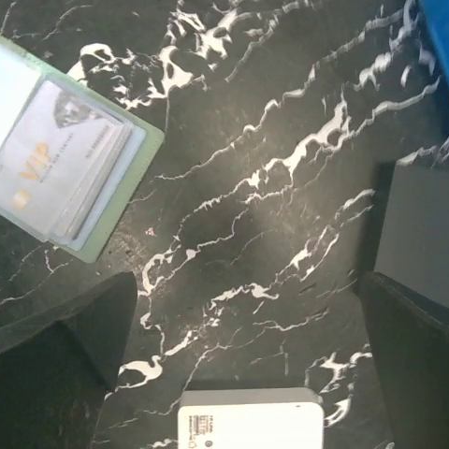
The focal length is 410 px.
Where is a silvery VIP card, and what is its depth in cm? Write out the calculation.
Location: (58, 139)
Edge pixels: (11, 212), (84, 102)
Apparent size = √((84 − 11)² + (212 − 102)²) = 132 px
Physical size ≈ 8.6 cm
Distance = focal length × physical size / apparent size = 410 × 8.6 / 132 = 26.7 cm
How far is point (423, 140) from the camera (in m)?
0.298
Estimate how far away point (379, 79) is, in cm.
28.9
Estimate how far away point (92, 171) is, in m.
0.263
